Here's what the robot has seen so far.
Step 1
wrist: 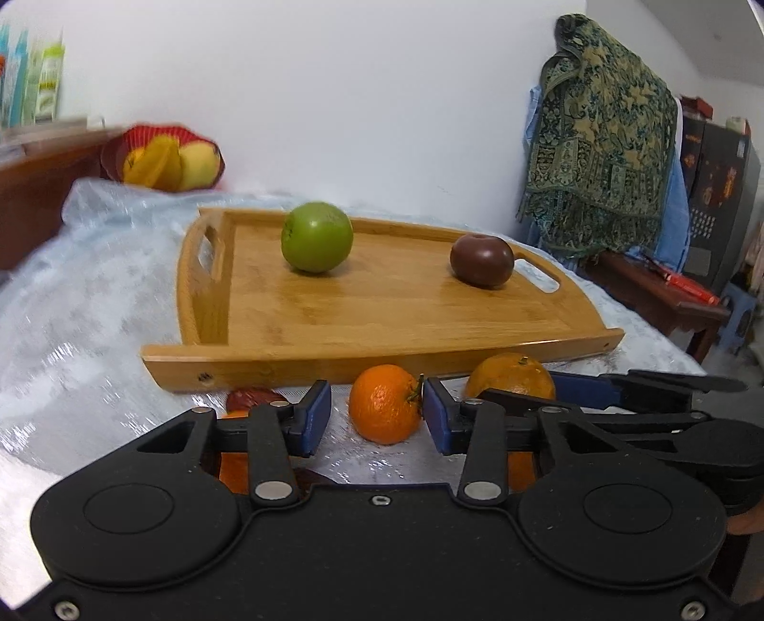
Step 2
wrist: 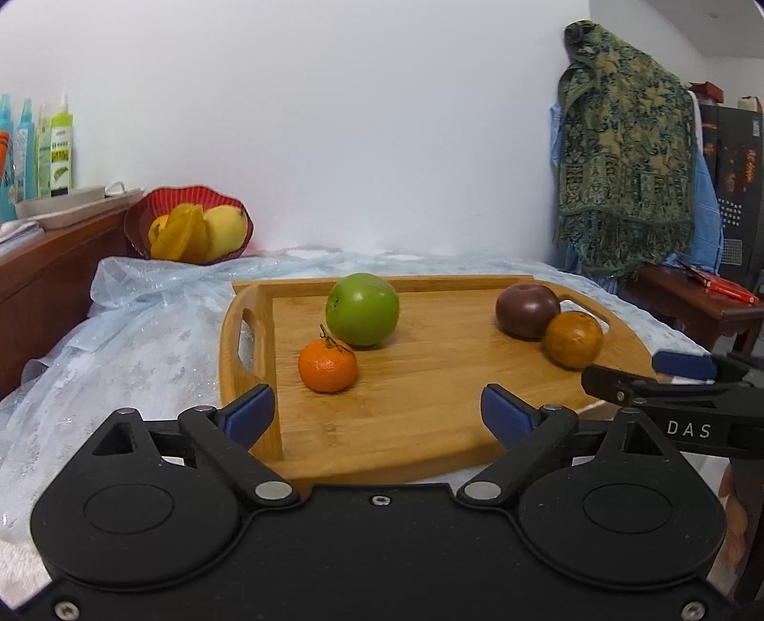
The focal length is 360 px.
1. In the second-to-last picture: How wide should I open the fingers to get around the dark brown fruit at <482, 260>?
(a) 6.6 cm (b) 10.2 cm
a
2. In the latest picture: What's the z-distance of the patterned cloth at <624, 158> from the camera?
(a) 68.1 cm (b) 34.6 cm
a
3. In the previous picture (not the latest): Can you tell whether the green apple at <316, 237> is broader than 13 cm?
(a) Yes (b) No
b
